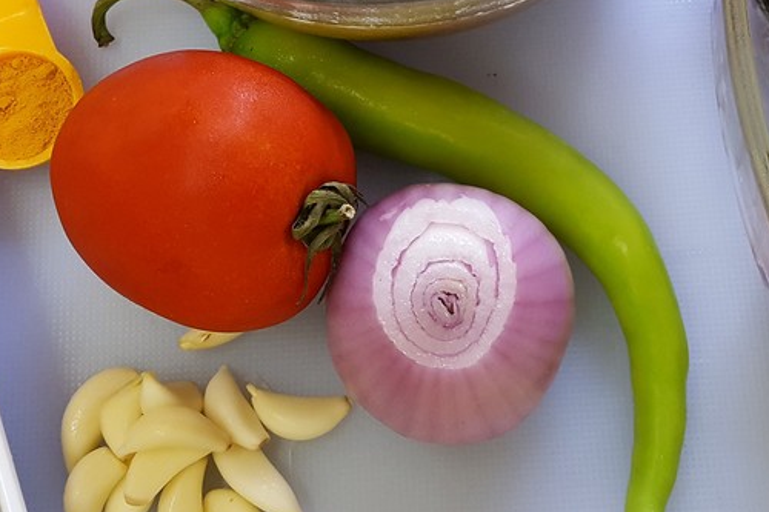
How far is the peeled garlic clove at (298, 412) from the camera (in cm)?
23.4
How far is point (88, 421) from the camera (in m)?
0.235
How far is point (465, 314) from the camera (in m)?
0.220
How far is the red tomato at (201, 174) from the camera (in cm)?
21.2
